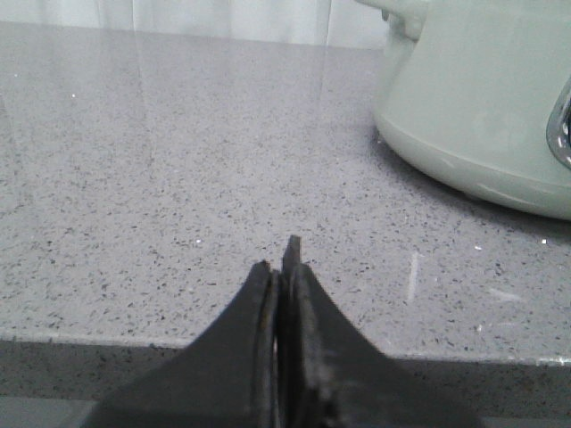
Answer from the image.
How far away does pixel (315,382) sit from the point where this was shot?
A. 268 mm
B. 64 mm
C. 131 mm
B. 64 mm
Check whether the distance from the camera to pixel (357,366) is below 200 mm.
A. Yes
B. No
A. Yes
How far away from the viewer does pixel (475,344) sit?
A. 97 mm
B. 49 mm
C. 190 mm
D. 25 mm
C. 190 mm
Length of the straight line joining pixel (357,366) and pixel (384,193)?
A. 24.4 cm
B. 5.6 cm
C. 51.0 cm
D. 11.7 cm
A. 24.4 cm
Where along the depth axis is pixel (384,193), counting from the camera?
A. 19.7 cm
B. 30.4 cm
B. 30.4 cm
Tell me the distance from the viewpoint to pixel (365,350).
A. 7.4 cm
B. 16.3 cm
A. 7.4 cm
